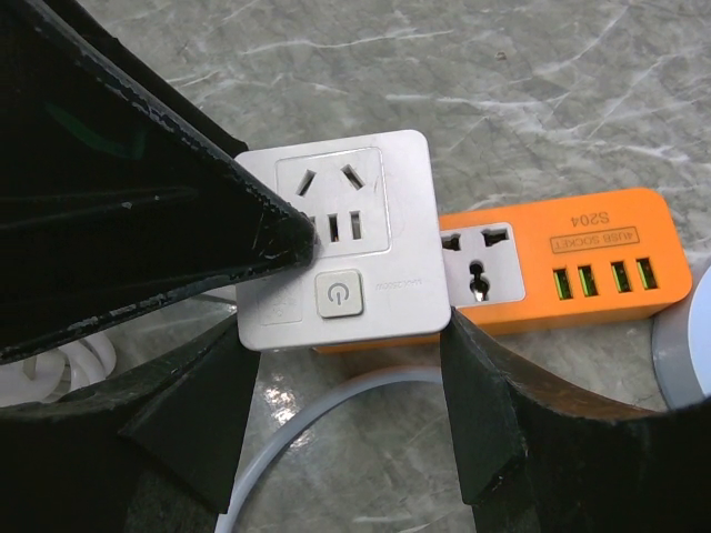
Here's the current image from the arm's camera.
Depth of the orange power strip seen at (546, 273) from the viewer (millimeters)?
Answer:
Approximately 172 millimeters.
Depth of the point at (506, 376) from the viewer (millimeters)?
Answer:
Approximately 86 millimeters.
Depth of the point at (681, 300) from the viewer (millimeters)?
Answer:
Approximately 164 millimeters.
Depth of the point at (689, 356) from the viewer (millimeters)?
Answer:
Approximately 156 millimeters.
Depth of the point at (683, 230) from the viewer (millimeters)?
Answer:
Approximately 198 millimeters.
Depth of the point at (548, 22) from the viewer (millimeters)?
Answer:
Approximately 245 millimeters.
